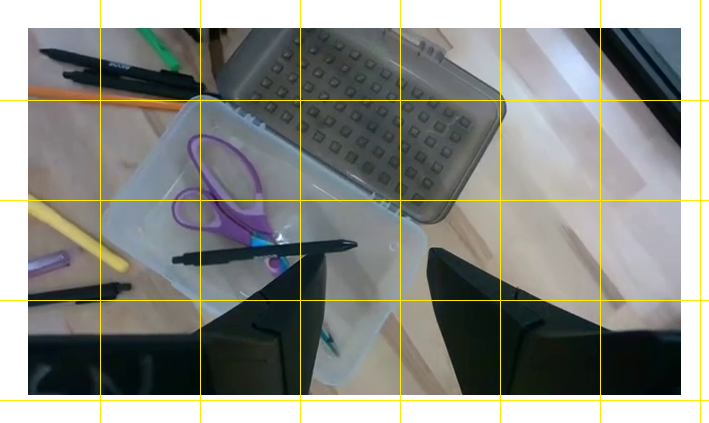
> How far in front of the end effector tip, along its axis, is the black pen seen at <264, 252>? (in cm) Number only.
14.6
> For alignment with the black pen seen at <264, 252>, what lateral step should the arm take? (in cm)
left by 8.3
